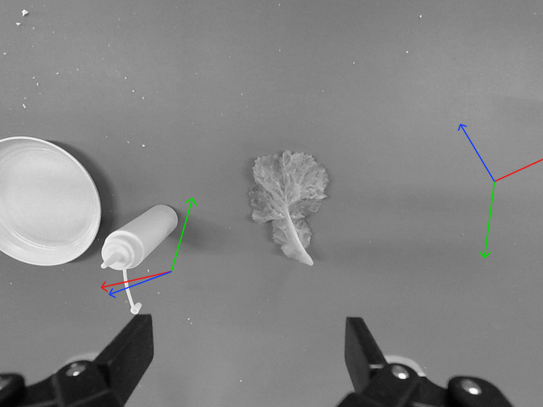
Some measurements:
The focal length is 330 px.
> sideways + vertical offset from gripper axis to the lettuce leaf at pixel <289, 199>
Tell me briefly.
Slide 4 cm to the right and 3 cm up.
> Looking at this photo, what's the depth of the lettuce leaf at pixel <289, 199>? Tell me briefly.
It's about 48 cm away.
